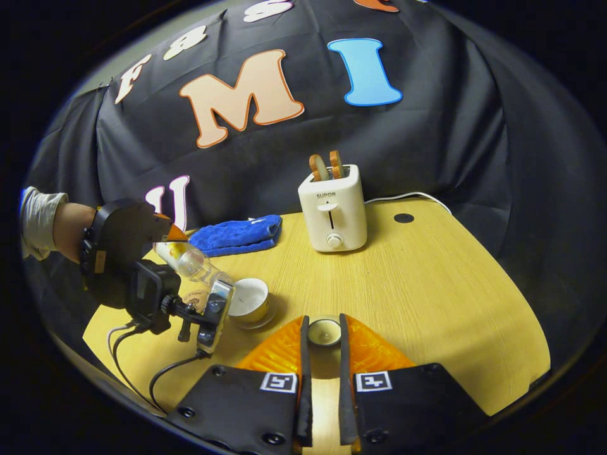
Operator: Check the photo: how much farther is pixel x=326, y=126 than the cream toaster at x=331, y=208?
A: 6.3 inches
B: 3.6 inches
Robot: A
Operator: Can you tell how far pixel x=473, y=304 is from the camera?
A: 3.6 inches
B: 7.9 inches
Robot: B
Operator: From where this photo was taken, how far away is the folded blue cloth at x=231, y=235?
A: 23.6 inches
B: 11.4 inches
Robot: A
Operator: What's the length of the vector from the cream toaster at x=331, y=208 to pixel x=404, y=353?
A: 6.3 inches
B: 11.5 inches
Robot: B
